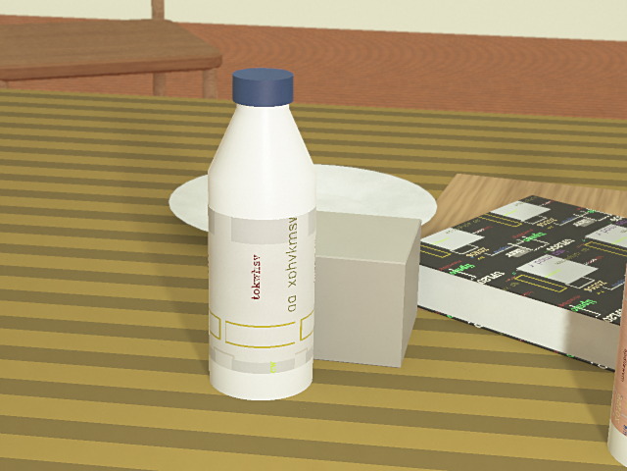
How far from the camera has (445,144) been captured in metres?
1.13

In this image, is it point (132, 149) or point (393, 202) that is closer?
point (393, 202)

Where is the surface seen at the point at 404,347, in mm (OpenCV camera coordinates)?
(50, 62, 691)

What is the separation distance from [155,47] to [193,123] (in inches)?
47.43

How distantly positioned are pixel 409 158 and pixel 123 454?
553 mm

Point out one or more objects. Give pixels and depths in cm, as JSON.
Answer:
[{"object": "bottle", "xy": [262, 244], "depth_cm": 61.4}]

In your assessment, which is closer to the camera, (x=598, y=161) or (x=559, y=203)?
(x=559, y=203)

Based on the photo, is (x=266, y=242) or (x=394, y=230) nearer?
(x=266, y=242)

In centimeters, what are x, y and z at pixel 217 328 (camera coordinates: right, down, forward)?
(-4.9, 4.7, 64.1)

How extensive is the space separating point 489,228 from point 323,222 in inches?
5.63

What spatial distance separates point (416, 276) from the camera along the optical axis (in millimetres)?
731

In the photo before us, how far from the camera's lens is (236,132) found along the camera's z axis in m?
0.61

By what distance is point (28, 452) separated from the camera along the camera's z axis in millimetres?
586

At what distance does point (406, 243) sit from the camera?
2.263ft

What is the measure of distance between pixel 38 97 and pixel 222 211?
27.91 inches

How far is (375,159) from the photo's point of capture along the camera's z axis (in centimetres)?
107.8

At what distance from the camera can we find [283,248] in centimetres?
61.7

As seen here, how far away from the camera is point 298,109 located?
1247 millimetres
